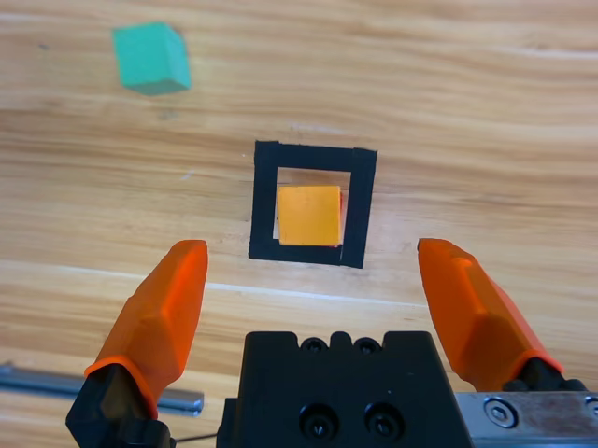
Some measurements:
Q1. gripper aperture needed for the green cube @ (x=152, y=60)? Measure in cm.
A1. around 5.3 cm

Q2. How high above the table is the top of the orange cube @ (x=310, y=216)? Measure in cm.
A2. around 8.0 cm

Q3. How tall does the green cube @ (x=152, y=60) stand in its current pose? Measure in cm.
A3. around 4.1 cm

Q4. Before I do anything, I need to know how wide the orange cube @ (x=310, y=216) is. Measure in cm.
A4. around 4.0 cm

